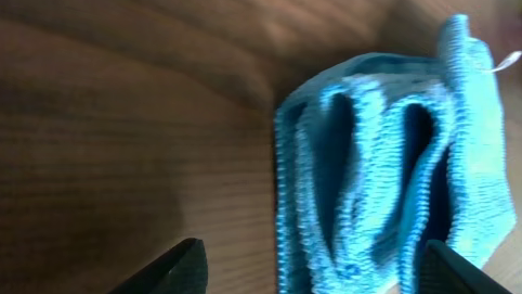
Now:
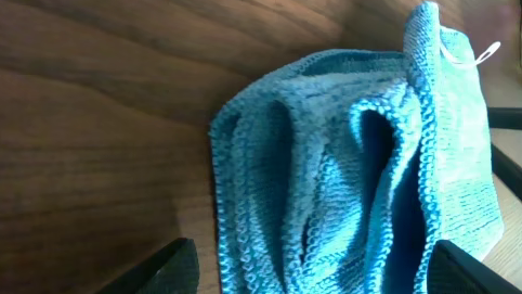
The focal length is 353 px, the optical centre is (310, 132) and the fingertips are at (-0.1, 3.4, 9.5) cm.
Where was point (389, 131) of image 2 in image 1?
[429, 122]
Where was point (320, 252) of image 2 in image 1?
[364, 224]
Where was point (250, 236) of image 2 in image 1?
[306, 207]
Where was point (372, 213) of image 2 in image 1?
[407, 194]
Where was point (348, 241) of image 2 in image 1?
[384, 219]
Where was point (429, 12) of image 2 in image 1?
[459, 23]
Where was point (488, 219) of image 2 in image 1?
[502, 209]
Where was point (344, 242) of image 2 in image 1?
[381, 219]
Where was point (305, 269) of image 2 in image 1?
[353, 237]
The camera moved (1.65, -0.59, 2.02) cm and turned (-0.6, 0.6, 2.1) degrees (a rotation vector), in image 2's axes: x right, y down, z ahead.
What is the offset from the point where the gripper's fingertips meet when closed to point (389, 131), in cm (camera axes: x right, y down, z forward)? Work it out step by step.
In image 1: (429, 122)
Lens distortion: small
Without the rotation = (429, 122) rotated by (0.6, -0.6, -2.1) degrees = (424, 114)
Shift in x = 424 − 389 = 35 px
Pixels from centre = 424 − 310 = 114 px
Depth = (focal length × move right − pixels from centre × move ahead) ÷ shift = (353 × 1.65 − 114 × 2.02) ÷ 35 = (582.45 − 230.28) ÷ 35 = 352.17 ÷ 35 = 10.1 cm
Right of the camera = (x − centre x) × depth ÷ focal length = (389 − 310) × 10.1 ÷ 353 = 2.3 cm
Down from the camera = (y − centre y) × depth ÷ focal length = (131 − 132) × 10.1 ÷ 353 = 0.0 cm
From the fingertips = (right, down, depth) − fingertips = (2.3, 0.0, 10.1) − (-0.1, 3.4, 9.5) = (2.4, -3.4, 0.6) cm
Between the fingers? no
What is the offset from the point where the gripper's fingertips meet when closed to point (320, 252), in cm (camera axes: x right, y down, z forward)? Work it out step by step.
In image 1: (364, 224)
Lens distortion: small
Without the rotation = (364, 224) rotated by (0.6, -0.6, -2.1) degrees = (363, 218)
Shift in x = 363 − 320 = 43 px
Pixels from centre = 363 − 310 = 53 px
Depth = (focal length × move right − pixels from centre × move ahead) ÷ shift = (353 × 1.65 − 53 × 2.02) ÷ 43 = (582.45 − 107.06) ÷ 43 = 475.39 ÷ 43 = 11.1 cm
Right of the camera = (x − centre x) × depth ÷ focal length = (320 − 310) × 11.1 ÷ 353 = 0.3 cm
Down from the camera = (y − centre y) × depth ÷ focal length = (252 − 132) × 11.1 ÷ 353 = 3.8 cm
From the fingertips = (right, down, depth) − fingertips = (0.3, 3.8, 11.1) − (-0.1, 3.4, 9.5) = (0.4, 0.4, 1.6) cm
Between the fingers? maybe
